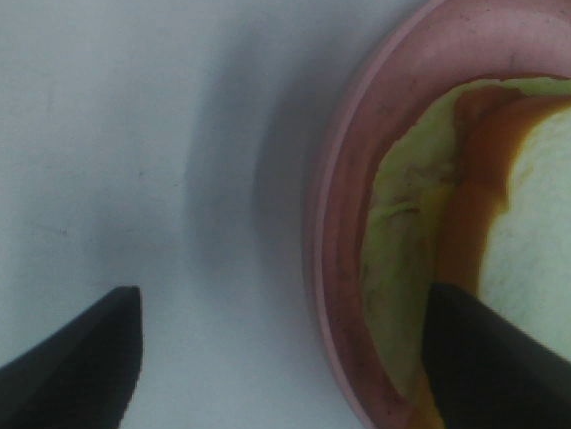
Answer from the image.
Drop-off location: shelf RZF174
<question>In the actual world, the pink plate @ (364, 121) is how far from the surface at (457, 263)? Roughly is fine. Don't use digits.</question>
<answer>six centimetres</answer>
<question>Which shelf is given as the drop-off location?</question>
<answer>The drop-off location is shelf RZF174.</answer>
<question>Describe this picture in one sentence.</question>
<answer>A pink plate holding what looks like a sandwich with green and yellow layers sits on a pale grey surface, with two dark gripper tips at the bottom of the view.</answer>
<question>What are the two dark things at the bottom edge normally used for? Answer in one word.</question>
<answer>Gripping</answer>
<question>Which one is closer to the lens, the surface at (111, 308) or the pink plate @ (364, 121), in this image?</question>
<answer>the surface at (111, 308)</answer>
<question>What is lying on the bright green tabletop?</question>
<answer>The tabletop is pale grey, not green; a plate of food is on it.</answer>
